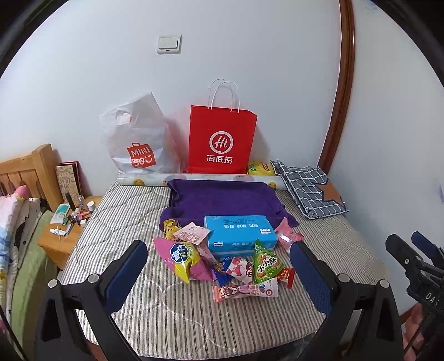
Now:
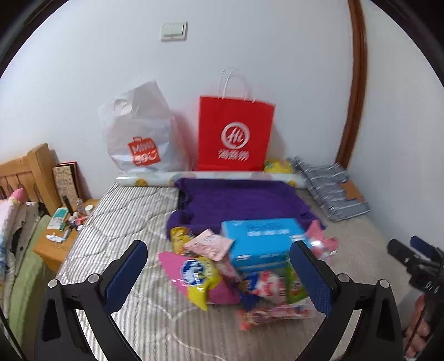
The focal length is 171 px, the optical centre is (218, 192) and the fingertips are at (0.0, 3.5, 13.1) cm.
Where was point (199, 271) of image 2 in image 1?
[183, 251]
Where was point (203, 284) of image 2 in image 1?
[186, 262]
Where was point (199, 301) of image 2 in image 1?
[183, 275]
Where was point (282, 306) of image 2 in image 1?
[249, 285]
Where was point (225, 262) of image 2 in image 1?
[204, 246]
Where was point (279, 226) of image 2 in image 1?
[251, 221]
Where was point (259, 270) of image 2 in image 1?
[232, 255]
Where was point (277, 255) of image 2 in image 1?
[246, 243]
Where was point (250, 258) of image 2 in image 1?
[224, 245]
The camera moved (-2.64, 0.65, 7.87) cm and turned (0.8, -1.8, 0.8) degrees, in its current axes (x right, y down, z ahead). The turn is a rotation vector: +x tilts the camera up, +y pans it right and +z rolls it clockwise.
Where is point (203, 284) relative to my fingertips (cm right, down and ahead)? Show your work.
Same point in image 1: (186, 262)
Lens distortion: too large to triangulate
Depth ≈ 19.6 cm
Right of the camera ≈ -1.9 cm
Down from the camera ≈ 11.7 cm
From the fingertips = (right, down, depth) - fingertips = (-1.9, 11.7, 19.6) - (0.0, 3.5, 13.1) = (-1.9, 8.2, 6.5) cm
Would closing now pinch that exact spot? no
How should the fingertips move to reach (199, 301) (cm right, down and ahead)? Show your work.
Same point in image 1: (183, 275)
Lens distortion: too large to triangulate
Depth ≈ 18.6 cm
Right of the camera ≈ -2.5 cm
Down from the camera ≈ 13.8 cm
From the fingertips = (right, down, depth) - fingertips = (-2.5, 13.8, 18.6) - (0.0, 3.5, 13.1) = (-2.5, 10.3, 5.5) cm
Would closing now pinch that exact spot? no
